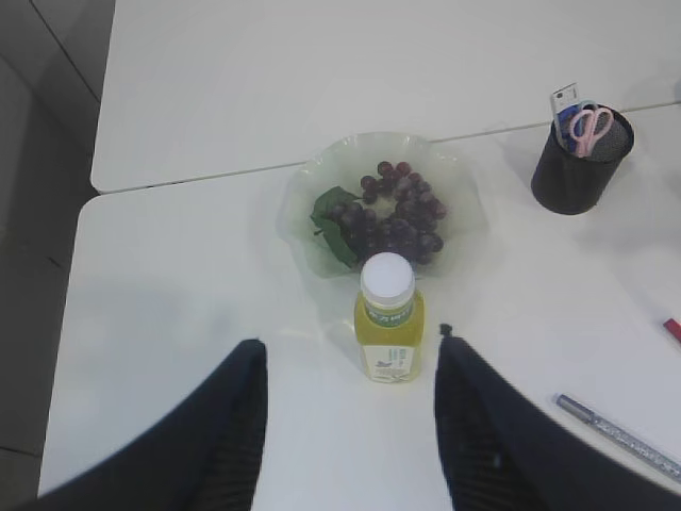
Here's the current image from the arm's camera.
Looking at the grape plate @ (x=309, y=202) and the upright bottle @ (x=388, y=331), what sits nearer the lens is the upright bottle.
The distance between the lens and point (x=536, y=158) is 68.0 cm.
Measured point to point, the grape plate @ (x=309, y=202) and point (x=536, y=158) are 30.2 cm apart.
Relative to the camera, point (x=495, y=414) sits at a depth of 8.5 cm.
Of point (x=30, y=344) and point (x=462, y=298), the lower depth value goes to point (x=462, y=298).
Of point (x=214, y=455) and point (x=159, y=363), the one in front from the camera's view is point (x=214, y=455).
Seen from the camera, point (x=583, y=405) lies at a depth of 52.2 cm.
